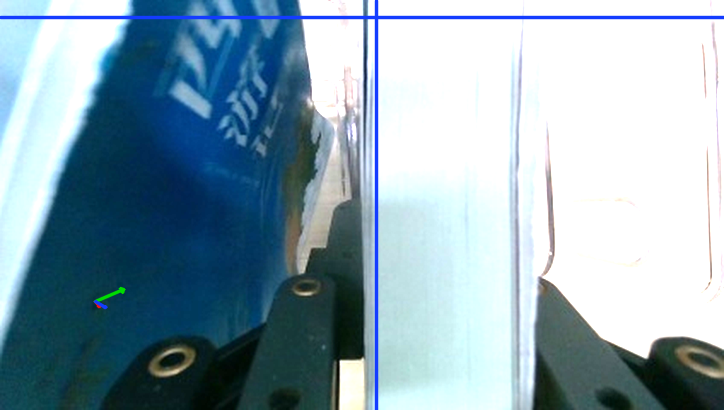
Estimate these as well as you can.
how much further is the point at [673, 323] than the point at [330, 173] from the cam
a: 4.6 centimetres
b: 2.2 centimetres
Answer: a
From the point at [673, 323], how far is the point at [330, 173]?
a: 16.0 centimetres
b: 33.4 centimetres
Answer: b
